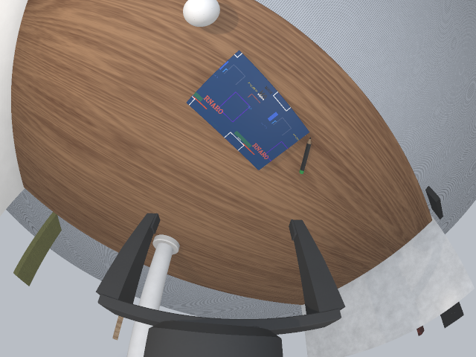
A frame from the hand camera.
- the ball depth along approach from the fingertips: 0.194 m.
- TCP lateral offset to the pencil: 0.147 m to the right.
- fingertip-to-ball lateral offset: 0.042 m to the left.
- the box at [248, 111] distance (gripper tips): 0.230 m.
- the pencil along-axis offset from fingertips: 0.239 m.
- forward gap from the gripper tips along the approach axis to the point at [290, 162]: 0.249 m.
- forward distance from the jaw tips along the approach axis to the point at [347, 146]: 0.247 m.
